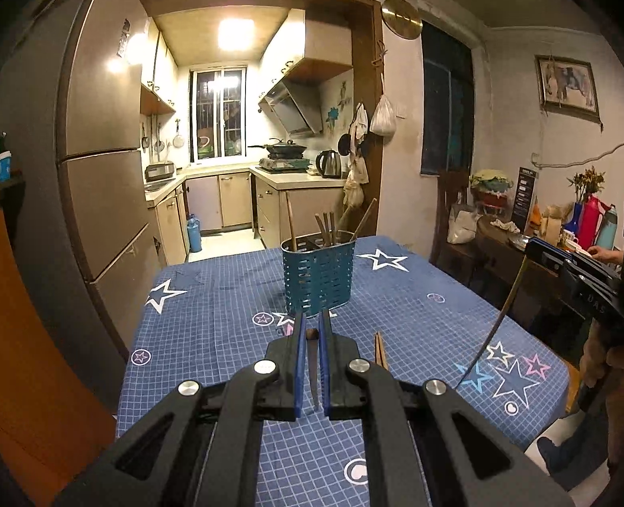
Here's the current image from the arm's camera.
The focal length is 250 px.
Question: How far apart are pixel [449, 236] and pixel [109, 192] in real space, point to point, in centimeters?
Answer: Approx. 206.7 centimeters.

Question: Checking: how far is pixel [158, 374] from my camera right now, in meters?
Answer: Approx. 0.309 meters.

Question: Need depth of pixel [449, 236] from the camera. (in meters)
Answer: Approx. 1.704 meters.

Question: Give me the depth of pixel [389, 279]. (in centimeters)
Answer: Approx. 59.6 centimeters.

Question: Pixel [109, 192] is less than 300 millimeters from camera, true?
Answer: No.

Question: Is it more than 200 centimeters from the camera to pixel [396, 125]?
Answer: No.

